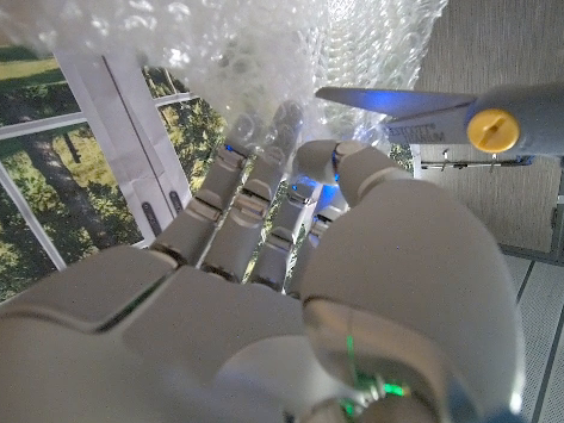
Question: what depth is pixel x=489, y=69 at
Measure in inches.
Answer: 57.5 in

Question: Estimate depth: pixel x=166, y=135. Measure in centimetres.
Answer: 48.6 cm

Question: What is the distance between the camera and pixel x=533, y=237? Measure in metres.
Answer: 1.648 m

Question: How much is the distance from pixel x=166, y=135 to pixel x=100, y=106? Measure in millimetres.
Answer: 95 mm

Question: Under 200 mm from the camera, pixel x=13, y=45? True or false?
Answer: False

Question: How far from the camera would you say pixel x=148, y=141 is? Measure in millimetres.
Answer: 473 mm

